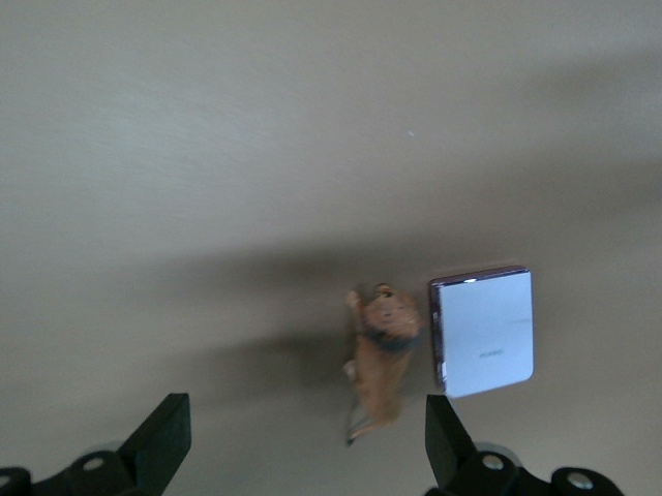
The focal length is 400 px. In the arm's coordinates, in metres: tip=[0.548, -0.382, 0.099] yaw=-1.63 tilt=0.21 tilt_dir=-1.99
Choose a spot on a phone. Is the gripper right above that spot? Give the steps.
Phone: at (483, 331)
Spot straight below the gripper: (287, 319)
Gap right in the picture ≈ 0.141 m
Gap up in the picture ≈ -0.018 m
Picture right, in the arm's axes = (cos(yaw), sin(yaw)) = (cos(-1.63), sin(-1.63)) = (-0.059, -0.998)
Picture up, in the arm's axes = (-sin(yaw), cos(yaw)) = (0.998, -0.059)
Move = gap right × picture right + gap up × picture up = 0.141 × (-0.059, -0.998) + (-0.018) × (0.998, -0.059) = (-0.026, -0.140) m
Target = tip + move = (0.548, -0.382) + (-0.026, -0.140) = (0.522, -0.522) m
Distance to move = √((-0.026)² + (-0.140)²) = 0.142 m
Lined up (within 0.02 m)? 0.142 ≥ 0.02, so no
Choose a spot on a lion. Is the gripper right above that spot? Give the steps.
Lion: at (382, 358)
Spot straight below the gripper: (287, 319)
Gap right in the picture ≈ 0.052 m
Gap up in the picture ≈ -0.013 m
Picture right, in the arm's axes = (cos(yaw), sin(yaw)) = (cos(-1.63), sin(-1.63)) = (-0.059, -0.998)
Picture up, in the arm's axes = (-sin(yaw), cos(yaw)) = (0.998, -0.059)
Move = gap right × picture right + gap up × picture up = 0.052 × (-0.059, -0.998) + (-0.013) × (0.998, -0.059) = (-0.016, -0.051) m
Target = tip + move = (0.548, -0.382) + (-0.016, -0.051) = (0.532, -0.433) m
Distance to move = √((-0.016)² + (-0.051)²) = 0.053 m
Lined up (within 0.02 m)? 0.053 ≥ 0.02, so no
